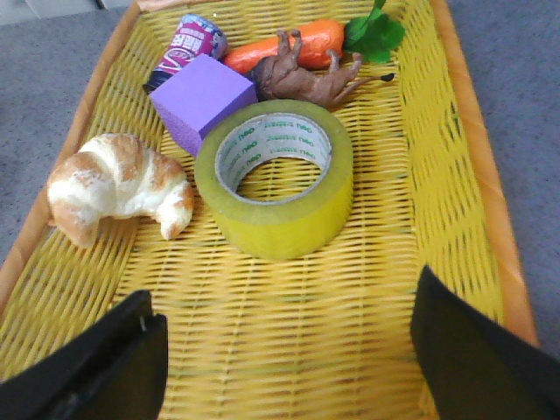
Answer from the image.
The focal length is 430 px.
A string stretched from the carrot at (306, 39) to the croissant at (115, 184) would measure 0.20m.
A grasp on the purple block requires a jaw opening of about 0.07m.
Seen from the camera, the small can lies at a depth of 0.37m.
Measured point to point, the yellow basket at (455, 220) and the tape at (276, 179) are 0.15m apart.
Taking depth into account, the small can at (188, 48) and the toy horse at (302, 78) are 0.10m apart.
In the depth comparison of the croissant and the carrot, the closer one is the croissant.
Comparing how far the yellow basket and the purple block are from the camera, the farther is the purple block.
